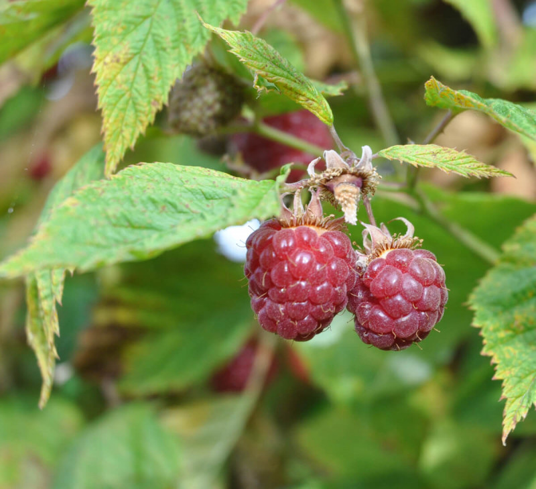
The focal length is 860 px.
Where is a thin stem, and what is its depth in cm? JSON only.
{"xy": [457, 229], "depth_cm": 16.5}
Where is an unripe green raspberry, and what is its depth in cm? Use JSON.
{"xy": [204, 100], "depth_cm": 15.2}
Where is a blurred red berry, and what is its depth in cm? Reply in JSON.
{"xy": [280, 152], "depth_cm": 18.4}
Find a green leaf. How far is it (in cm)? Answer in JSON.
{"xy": [54, 279], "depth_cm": 13.9}
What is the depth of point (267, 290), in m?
0.130
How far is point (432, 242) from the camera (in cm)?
18.5
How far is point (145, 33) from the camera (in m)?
0.143
